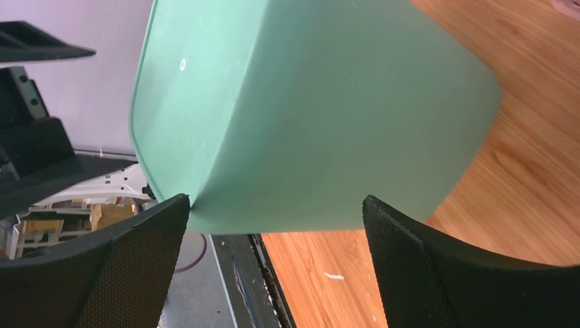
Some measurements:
For this frame, decide whether the end effector is aligned with the green container at column 314, row 104 to within 1.6 centimetres. (yes/no) Answer: no
Question for the scene: gripper goes 5 centimetres ahead in its facing direction — is the green container at column 314, row 104 still beyond it? (yes/no) Answer: no
